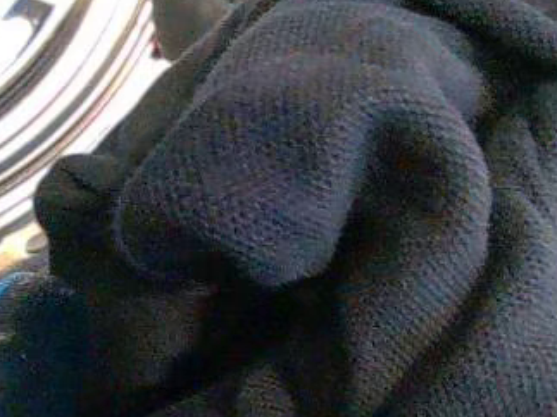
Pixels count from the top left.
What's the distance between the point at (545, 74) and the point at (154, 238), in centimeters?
A straight line from the point at (545, 74) to the point at (154, 238) would be 4.8 centimeters long.

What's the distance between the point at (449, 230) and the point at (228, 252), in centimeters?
A straight line from the point at (449, 230) to the point at (228, 252) would be 2.1 centimeters long.

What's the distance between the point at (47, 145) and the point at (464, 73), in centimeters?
A straight line from the point at (47, 145) to the point at (464, 73) would be 46.7 centimeters long.

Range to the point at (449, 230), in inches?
The z-distance from the camera to the point at (449, 230) is 2.6 inches.

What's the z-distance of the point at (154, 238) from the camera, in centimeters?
Looking through the camera, the point at (154, 238) is about 6.7 centimeters away.

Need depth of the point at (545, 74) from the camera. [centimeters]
The point at (545, 74) is at a depth of 8.1 centimeters.

